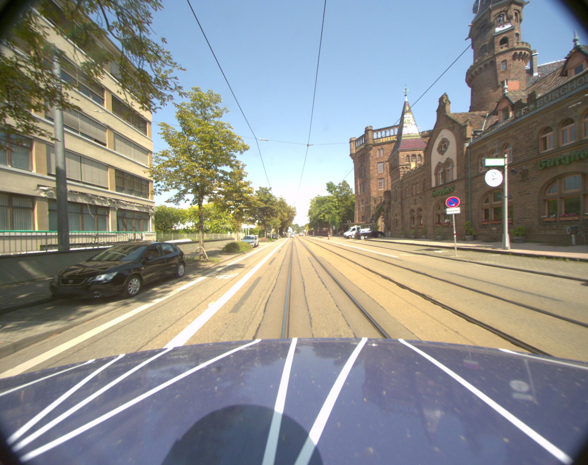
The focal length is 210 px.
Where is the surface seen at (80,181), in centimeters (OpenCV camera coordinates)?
(-1858, -462, 1787)

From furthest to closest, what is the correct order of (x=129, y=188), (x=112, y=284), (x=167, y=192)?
(x=129, y=188)
(x=167, y=192)
(x=112, y=284)

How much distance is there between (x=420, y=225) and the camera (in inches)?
963

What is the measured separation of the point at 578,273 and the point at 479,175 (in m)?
12.4

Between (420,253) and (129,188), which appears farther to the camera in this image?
(129,188)

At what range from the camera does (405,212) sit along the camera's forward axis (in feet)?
89.8

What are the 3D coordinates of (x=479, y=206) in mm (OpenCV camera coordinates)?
(14750, -2250, 16517)

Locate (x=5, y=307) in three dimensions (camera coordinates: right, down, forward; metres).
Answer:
(-7.06, 1.75, 5.03)

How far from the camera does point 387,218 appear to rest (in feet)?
111

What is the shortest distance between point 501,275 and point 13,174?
89.0 feet

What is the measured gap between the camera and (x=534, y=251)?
10.7 m

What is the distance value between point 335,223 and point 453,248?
51.7 metres

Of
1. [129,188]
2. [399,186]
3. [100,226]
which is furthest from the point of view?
[399,186]

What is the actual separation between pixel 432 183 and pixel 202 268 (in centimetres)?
2291

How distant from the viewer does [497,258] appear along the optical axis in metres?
10.7

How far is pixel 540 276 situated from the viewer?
691cm

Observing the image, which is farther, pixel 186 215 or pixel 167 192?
pixel 186 215

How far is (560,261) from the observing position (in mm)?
8316

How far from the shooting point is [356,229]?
130ft

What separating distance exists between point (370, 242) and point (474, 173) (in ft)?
44.4

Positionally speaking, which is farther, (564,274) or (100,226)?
(100,226)

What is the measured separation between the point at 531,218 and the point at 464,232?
4.68m

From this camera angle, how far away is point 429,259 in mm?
12143
